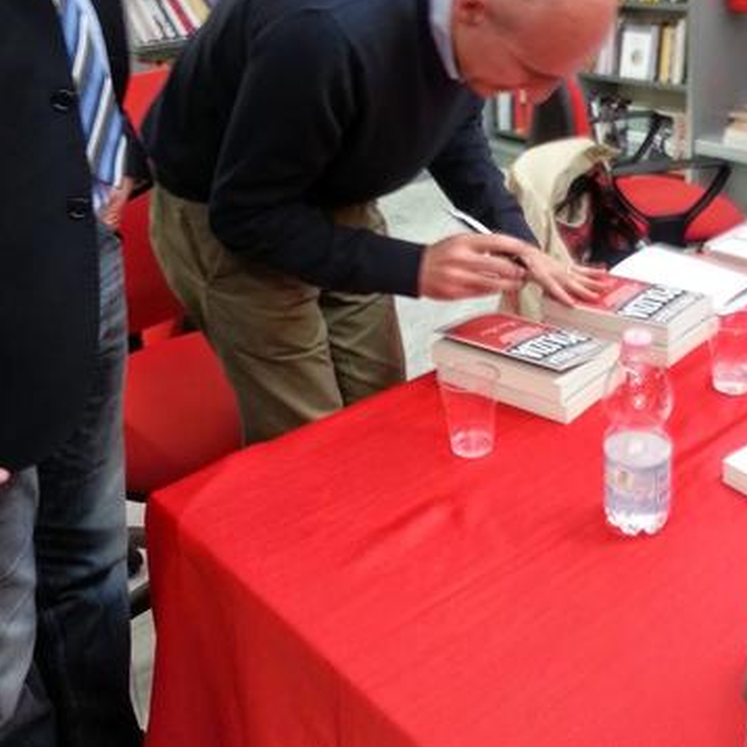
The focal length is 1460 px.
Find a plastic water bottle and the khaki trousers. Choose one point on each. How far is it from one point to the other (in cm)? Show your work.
Plastic water bottle: pixel (637, 441), depth: about 157.4 cm
Khaki trousers: pixel (278, 322), depth: about 212.2 cm
Difference in the image plane: about 46.1 cm
Depth difference = 212.2 - 157.4 = 54.8 cm
Total distance = sqrt(difference in the image plane^2 + depth difference^2) = sqrt(46.1^2 + 54.8^2) = 71.6 cm
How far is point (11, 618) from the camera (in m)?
1.64
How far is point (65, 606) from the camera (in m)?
1.88
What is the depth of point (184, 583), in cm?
159.6
